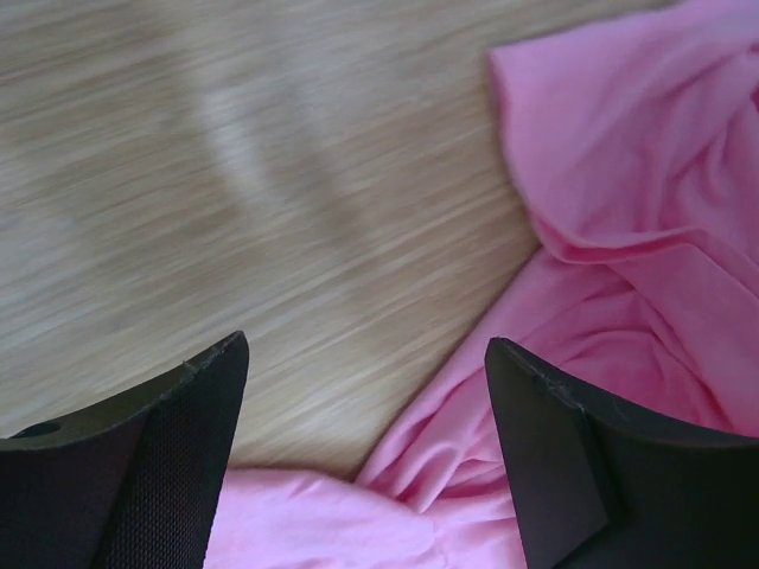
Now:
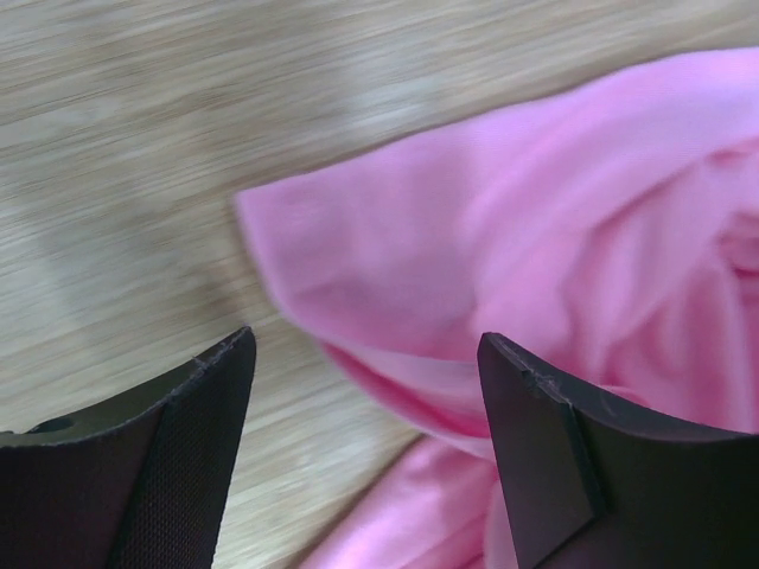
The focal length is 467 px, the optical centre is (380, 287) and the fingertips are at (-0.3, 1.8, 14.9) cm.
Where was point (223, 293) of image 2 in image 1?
[442, 113]
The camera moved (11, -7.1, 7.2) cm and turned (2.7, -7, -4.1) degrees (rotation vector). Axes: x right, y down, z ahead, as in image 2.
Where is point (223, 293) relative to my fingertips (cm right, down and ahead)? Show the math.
Same point in image 1: (442, 113)
Lens distortion: small
Without the rotation = (442, 113) rotated by (-2.7, 7, 4.1) degrees = (512, 141)
Parallax in x = 512 - 223 = 289 px
Pixels from centre = 512 - 380 = 132 px
Depth = (focal length × move right - pixels from centre × move ahead) / parallax = (467 × 11 - 132 × 7.2) / 289 = (5137 - 950.4) / 289 = 4186.6 / 289 = 14.5 cm
Right of the camera = (x - centre x) × depth / focal length = (223 - 380) × 14.5 / 467 = -4.9 cm
Down from the camera = (y - centre y) × depth / focal length = (293 - 287) × 14.5 / 467 = 0.2 cm
From the fingertips = (right, down, depth) - fingertips = (-4.9, 0.2, 14.5) - (-0.3, 1.8, 14.9) = (-4.6, -1.6, -0.4) cm
Between the fingers? maybe
